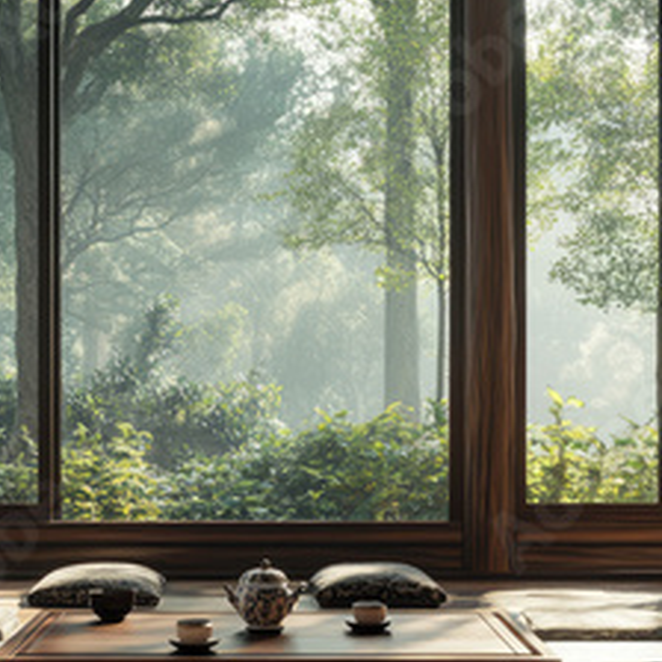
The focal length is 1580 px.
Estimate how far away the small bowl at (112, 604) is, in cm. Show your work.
Opposite edges: (90, 606), (134, 606)
Real size ≈ 10.8 cm
Size in the image = 134 - 90 = 44 px
Depth = focal length * real size / size in the image = 1580 * 10.8 / 44 = 387.8 cm
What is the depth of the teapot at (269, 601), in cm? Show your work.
Opposite edges: (224, 586), (283, 622)
Real size ≈ 16.5 cm
Size in the image = sqrt((283 - 224)^2 + (622 - 586)^2) = 69 px
Depth = focal length * real size / size in the image = 1580 * 16.5 / 69 = 377.8 cm
